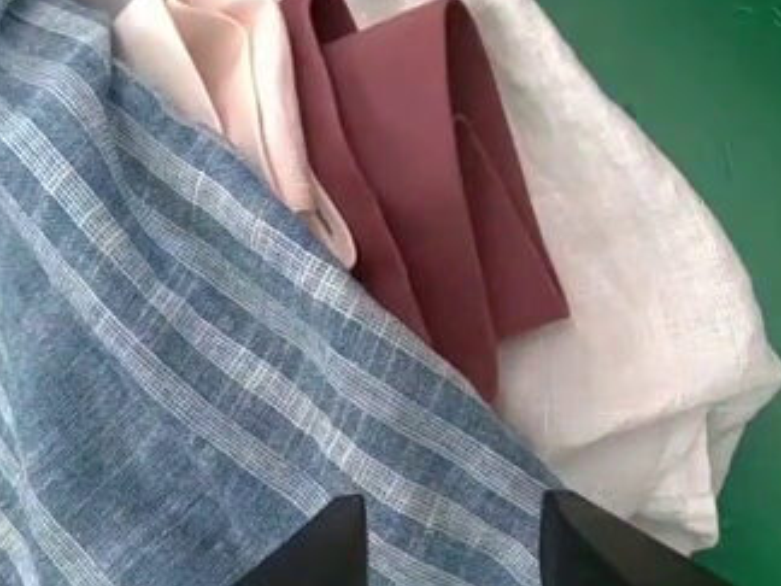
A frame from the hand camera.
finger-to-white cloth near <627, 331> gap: 0.119 m.
